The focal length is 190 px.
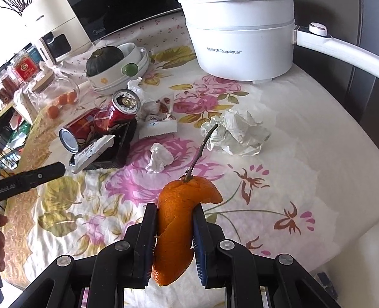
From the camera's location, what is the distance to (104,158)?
0.28m

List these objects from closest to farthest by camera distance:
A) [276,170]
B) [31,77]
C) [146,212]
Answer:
1. [146,212]
2. [276,170]
3. [31,77]

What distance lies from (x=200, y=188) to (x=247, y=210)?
4.39 inches

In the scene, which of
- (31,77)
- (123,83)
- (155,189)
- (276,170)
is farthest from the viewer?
(31,77)

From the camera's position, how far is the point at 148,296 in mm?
170

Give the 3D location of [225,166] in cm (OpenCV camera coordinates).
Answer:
(4.8, 1.7, 25.2)

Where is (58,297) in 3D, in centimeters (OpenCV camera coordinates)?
(-4.3, 4.8, 3.9)

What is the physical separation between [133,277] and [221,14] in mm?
326

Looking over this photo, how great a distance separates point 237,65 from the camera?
12.32 inches

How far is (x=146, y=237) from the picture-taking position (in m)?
0.08

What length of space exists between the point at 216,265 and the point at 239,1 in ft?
1.01

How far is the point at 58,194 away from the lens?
0.30m

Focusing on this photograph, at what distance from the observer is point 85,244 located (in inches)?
9.01

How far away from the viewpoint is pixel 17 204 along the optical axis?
308mm

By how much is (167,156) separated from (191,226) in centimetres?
17.2

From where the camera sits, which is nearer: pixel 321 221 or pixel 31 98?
pixel 321 221

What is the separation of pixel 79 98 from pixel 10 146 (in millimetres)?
710

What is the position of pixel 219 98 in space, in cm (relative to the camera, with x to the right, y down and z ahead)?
(5.5, -10.1, 34.0)

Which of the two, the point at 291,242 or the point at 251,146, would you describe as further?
the point at 251,146

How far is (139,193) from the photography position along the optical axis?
25.7 cm

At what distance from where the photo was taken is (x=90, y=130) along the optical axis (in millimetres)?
298

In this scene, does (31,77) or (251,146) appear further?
(31,77)

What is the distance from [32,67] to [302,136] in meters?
0.92
